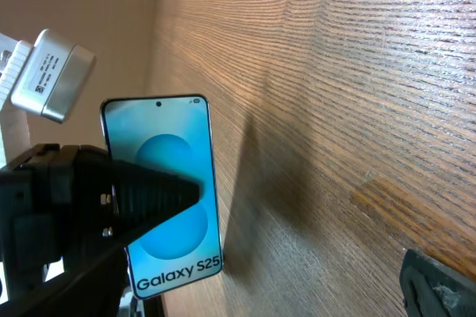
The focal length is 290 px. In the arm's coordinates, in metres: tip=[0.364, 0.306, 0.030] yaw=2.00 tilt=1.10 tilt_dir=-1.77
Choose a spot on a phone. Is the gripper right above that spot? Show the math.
Phone: pixel (157, 127)
Where the gripper would land: (354, 249)
Offset right in the picture ≈ -0.110 m
Offset up in the picture ≈ 0.066 m
Picture right, in the arm's axes = (cos(yaw), sin(yaw)) = (cos(2.00), sin(2.00)) = (-0.416, 0.909)
Picture up, in the arm's axes = (-sin(yaw), cos(yaw)) = (-0.909, -0.416)
Move = offset right × picture right + offset up × picture up = -0.110 × (-0.416, 0.909) + 0.066 × (-0.909, -0.416) = (-0.014, -0.127) m
New position = tip + move = (0.364, 0.306) + (-0.014, -0.127) = (0.350, 0.179) m
Length of the move = √((-0.014)² + (-0.127)²) = 0.128 m
Lined up (within 0.02 m)? 0.128 ≥ 0.02, so no
